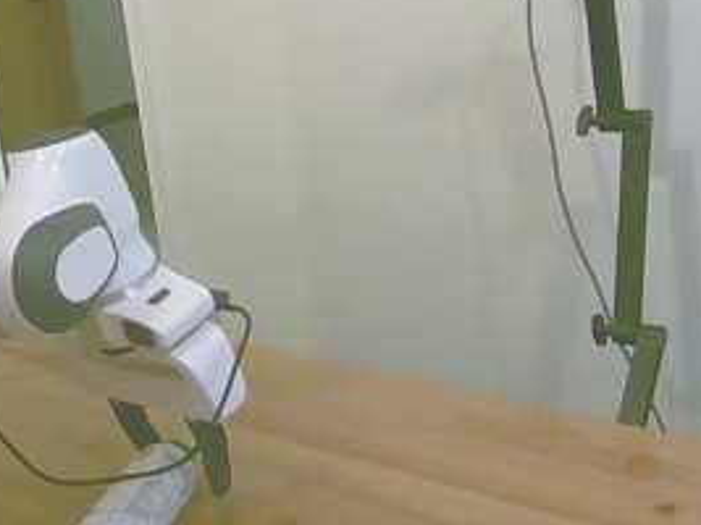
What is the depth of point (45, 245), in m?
0.736
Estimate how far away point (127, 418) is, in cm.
94.4
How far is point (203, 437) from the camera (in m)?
0.871
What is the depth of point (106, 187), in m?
0.811
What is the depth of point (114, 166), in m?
0.825
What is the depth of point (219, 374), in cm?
82.2
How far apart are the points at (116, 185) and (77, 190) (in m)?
0.042
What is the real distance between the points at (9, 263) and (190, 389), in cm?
19.7
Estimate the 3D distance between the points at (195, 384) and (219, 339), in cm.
4.0
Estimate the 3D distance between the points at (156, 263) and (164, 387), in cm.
10.3
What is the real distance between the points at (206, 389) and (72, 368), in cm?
18.5
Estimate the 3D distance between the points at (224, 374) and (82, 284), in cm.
14.8
